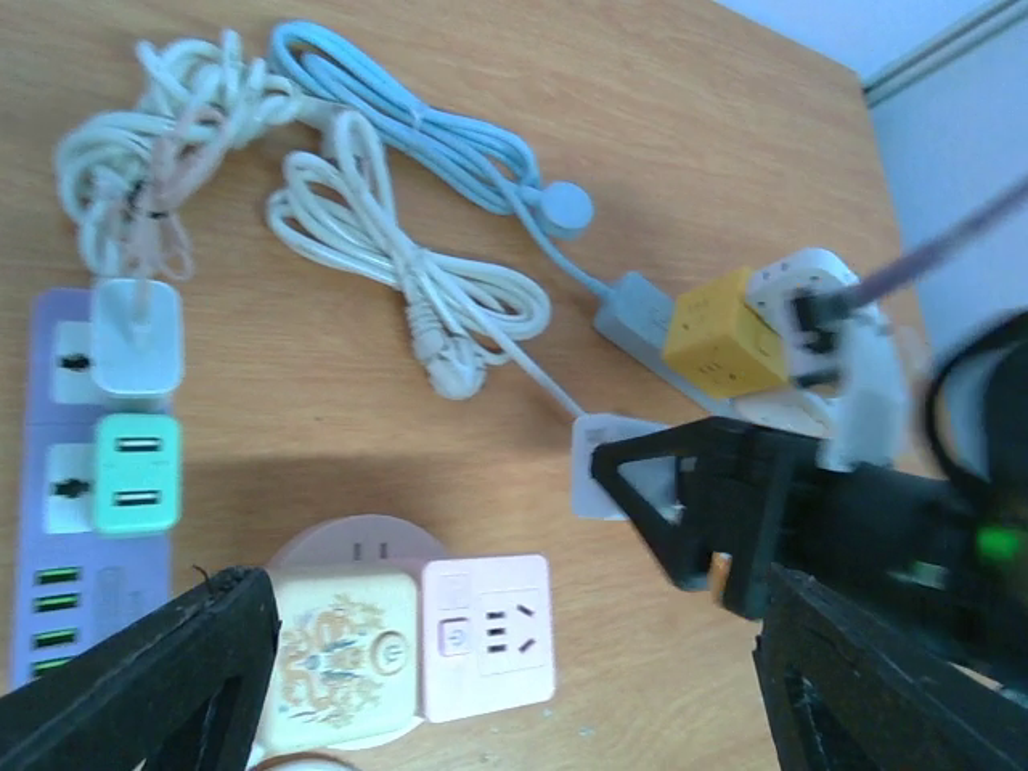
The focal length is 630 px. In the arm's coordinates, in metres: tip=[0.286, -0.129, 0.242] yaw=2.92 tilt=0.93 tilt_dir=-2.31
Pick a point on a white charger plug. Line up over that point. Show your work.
White charger plug: at (137, 368)
Spot straight below the gripper: (277, 591)
Gap right in the image ≈ -0.054 m
Gap up in the image ≈ 0.074 m
Image right, in the arm's axes = (cos(yaw), sin(yaw)) = (cos(2.92), sin(2.92)) = (-0.976, 0.220)
Image up, in the arm's axes = (-sin(yaw), cos(yaw)) = (-0.220, -0.976)
Move = gap right × image right + gap up × image up = -0.054 × (-0.976, 0.220) + 0.074 × (-0.220, -0.976) = (0.036, -0.084) m
New position = tip + move = (0.286, -0.129) + (0.036, -0.084) = (0.322, -0.213) m
Length of the move = √(0.036² + (-0.084)²) = 0.091 m
Already lined up (within 0.02 m)? 0.091 ≥ 0.02, so no
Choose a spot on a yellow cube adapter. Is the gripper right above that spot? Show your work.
Yellow cube adapter: at (718, 344)
Spot straight below the gripper: (277, 591)
Gap right in the image ≈ 0.248 m
Gap up in the image ≈ 0.146 m
Image right, in the arm's axes = (cos(yaw), sin(yaw)) = (cos(2.92), sin(2.92)) = (-0.976, 0.220)
Image up, in the arm's axes = (-sin(yaw), cos(yaw)) = (-0.220, -0.976)
Move = gap right × image right + gap up × image up = 0.248 × (-0.976, 0.220) + 0.146 × (-0.220, -0.976) = (-0.274, -0.088) m
New position = tip + move = (0.286, -0.129) + (-0.274, -0.088) = (0.012, -0.217) m
Length of the move = √((-0.274)² + (-0.088)²) = 0.288 m
Lined up (within 0.02 m)? 0.288 ≥ 0.02, so no
